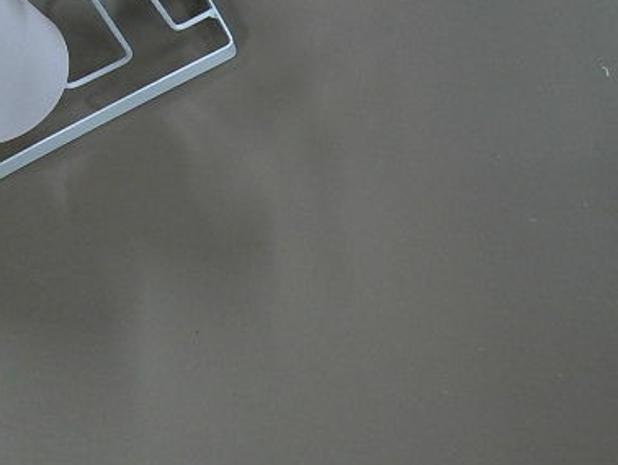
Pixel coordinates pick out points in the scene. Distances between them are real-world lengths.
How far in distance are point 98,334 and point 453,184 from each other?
215mm

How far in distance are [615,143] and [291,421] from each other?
0.244 meters

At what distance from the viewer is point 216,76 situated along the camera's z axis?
461 millimetres

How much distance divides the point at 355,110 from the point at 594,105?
143 mm

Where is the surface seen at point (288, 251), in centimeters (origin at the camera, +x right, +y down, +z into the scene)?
(-1.1, 1.1, 43.2)

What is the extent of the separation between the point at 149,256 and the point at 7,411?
11.0 cm

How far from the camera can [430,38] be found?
0.459 m

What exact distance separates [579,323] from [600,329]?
0.039ft

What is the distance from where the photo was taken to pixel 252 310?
0.425 meters

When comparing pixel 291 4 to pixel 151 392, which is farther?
pixel 291 4

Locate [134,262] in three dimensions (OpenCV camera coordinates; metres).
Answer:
(-0.097, 0.017, 0.436)

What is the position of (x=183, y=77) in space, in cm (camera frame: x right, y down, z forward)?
(-7.4, -9.2, 45.6)

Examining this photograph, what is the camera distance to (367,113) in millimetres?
449

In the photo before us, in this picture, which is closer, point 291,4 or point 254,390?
point 254,390

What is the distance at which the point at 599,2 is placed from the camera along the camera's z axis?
0.458 metres

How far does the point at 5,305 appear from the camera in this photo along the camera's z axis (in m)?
0.434

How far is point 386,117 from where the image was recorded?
44.8 centimetres

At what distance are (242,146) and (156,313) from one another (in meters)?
0.107

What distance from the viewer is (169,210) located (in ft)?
1.450

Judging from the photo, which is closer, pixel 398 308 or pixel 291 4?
pixel 398 308

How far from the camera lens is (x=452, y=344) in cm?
41.4
